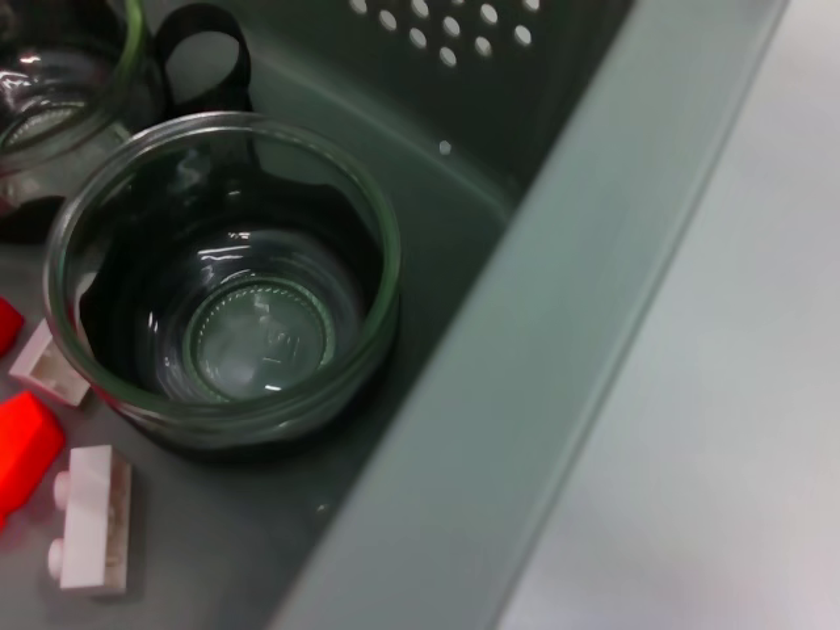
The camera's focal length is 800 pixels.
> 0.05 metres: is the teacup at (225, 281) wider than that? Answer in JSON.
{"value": true}
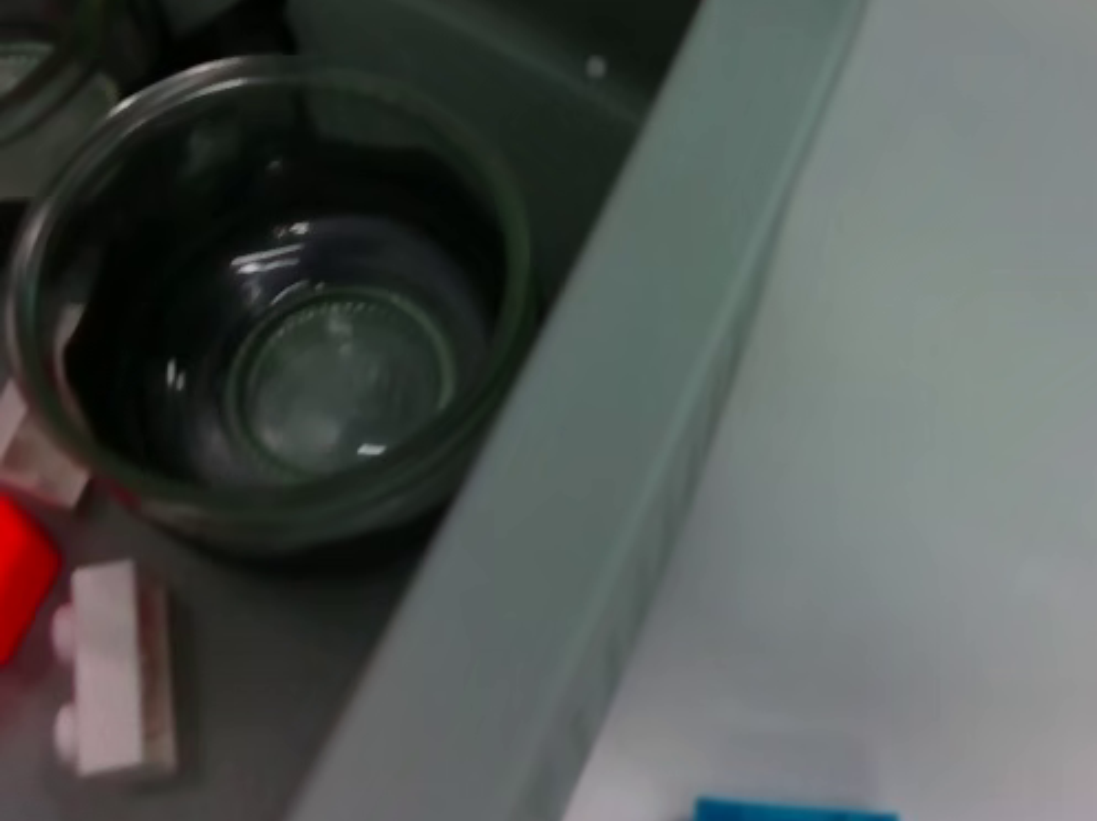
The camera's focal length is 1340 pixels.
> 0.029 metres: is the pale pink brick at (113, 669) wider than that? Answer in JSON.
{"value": false}
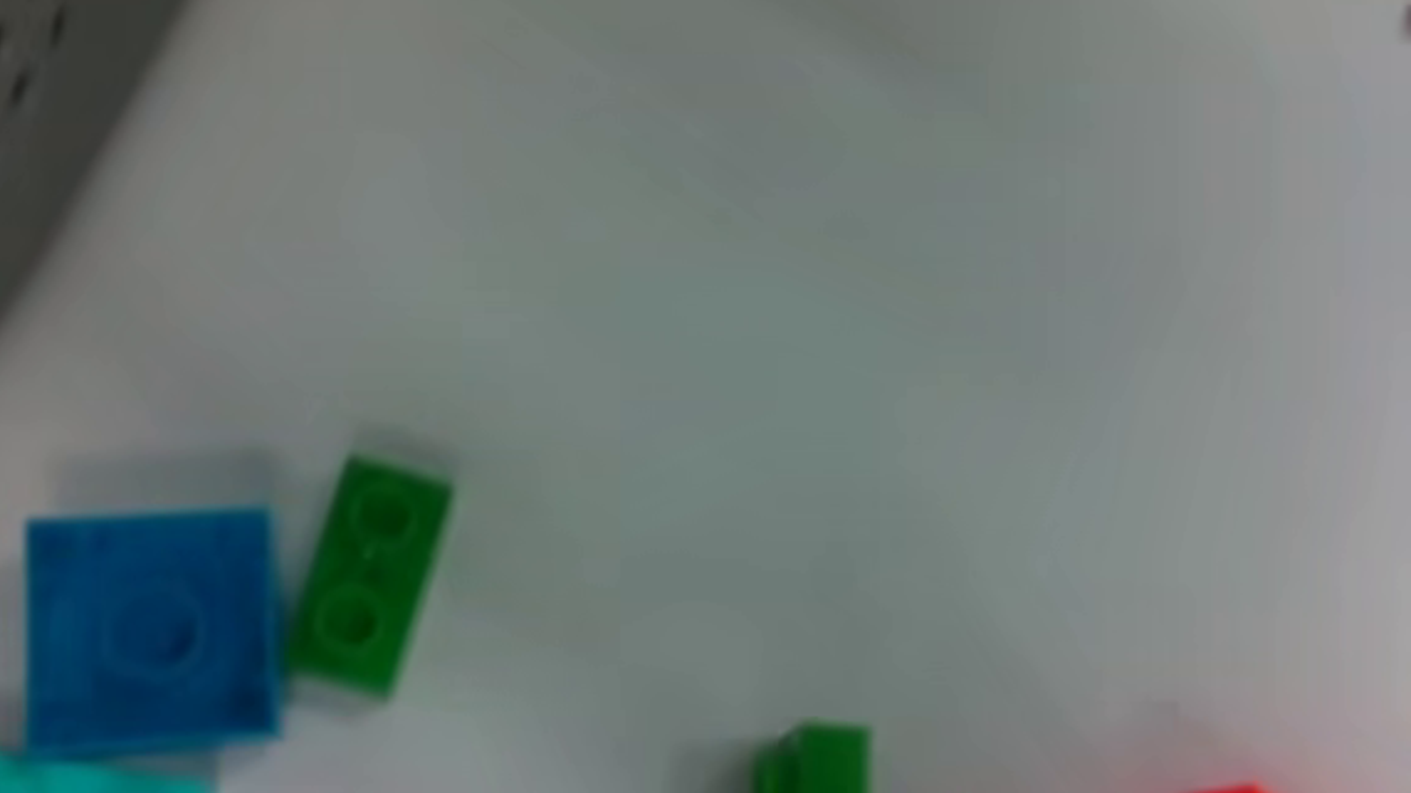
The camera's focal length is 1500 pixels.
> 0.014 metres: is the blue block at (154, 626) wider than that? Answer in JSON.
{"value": true}
